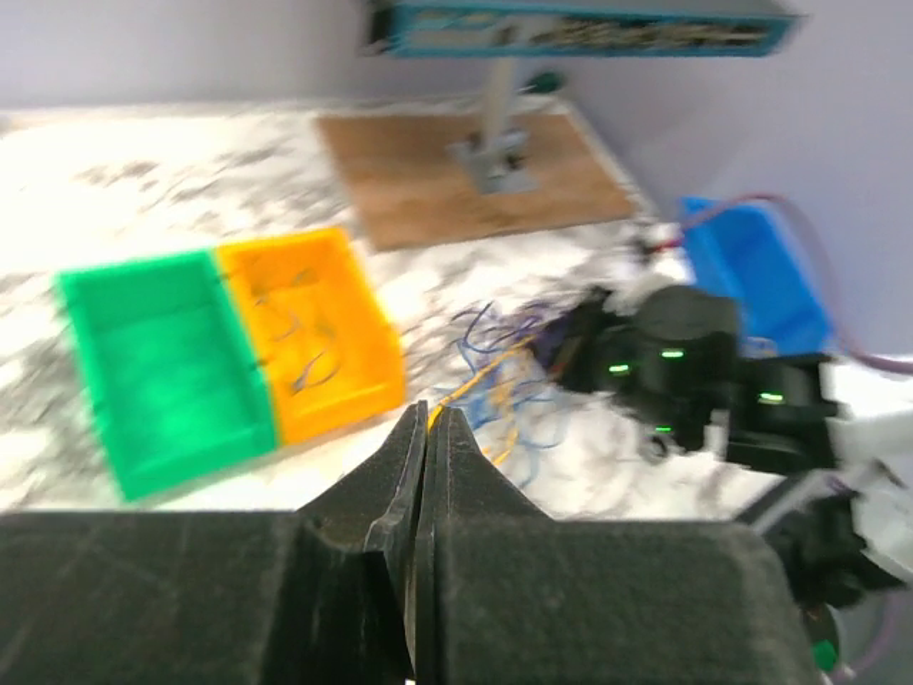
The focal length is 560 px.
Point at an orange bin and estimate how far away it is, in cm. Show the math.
Location: (321, 334)
Opposite edges: (286, 237), (351, 422)
Size in pixels = √((351 − 286)² + (422 − 237)²) = 196 px
Physical size ≈ 18.2 cm
Distance = focal length × physical size / size in pixels = 560 × 18.2 / 196 = 52.0 cm
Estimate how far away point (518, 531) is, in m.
0.03
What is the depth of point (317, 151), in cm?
70.8
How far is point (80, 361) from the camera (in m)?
0.40
